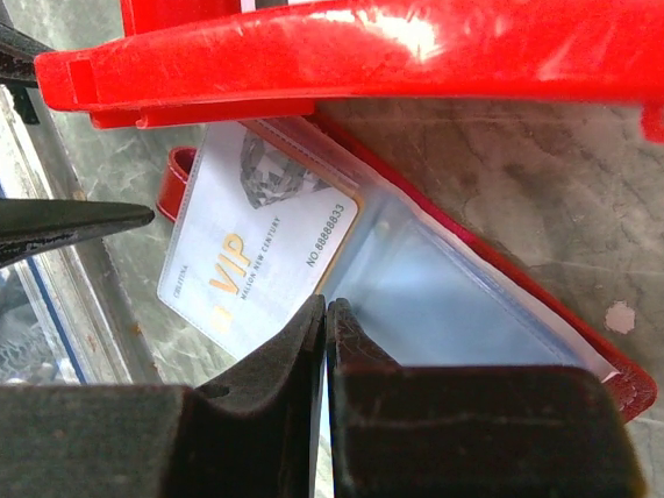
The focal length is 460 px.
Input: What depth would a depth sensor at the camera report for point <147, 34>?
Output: About 6.6 centimetres.
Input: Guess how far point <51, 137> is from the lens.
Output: About 25.9 centimetres.
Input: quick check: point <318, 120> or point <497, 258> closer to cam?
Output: Point <497, 258>.
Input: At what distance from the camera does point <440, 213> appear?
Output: About 13.0 centimetres.
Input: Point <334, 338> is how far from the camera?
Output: About 10.5 centimetres.
